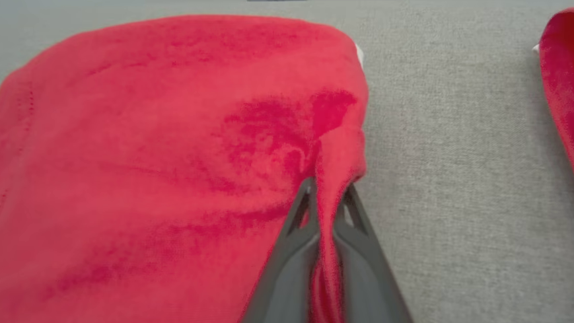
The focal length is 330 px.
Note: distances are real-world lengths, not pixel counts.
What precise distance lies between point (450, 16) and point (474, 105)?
0.096 metres

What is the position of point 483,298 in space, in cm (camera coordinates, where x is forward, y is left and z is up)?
(11.3, -7.2, -5.0)

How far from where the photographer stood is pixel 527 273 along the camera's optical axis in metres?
0.114

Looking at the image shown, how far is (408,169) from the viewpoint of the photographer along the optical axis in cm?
14.9

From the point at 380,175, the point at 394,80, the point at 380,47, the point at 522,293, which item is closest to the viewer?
the point at 522,293

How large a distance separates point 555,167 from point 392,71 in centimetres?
10.0

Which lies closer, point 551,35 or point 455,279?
point 455,279

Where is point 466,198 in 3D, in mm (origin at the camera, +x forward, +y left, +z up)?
(136, -78, -16)

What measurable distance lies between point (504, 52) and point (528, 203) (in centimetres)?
10.8

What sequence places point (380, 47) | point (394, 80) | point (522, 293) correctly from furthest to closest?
point (380, 47), point (394, 80), point (522, 293)

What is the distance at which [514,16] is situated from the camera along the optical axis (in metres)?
0.212

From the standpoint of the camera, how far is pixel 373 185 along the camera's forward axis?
14.7 cm

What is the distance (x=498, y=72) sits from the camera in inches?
7.01

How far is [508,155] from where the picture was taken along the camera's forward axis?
14.5 centimetres

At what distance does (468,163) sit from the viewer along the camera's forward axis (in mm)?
146

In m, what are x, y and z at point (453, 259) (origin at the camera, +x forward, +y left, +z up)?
(0.123, -0.065, -0.038)

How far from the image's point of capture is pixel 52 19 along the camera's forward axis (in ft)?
1.067

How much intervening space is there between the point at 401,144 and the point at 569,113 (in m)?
0.074

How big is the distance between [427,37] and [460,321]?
0.575 ft

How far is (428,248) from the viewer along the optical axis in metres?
0.127

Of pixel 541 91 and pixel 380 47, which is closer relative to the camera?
pixel 541 91

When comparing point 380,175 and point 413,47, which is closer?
point 380,175

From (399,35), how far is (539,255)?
159 millimetres
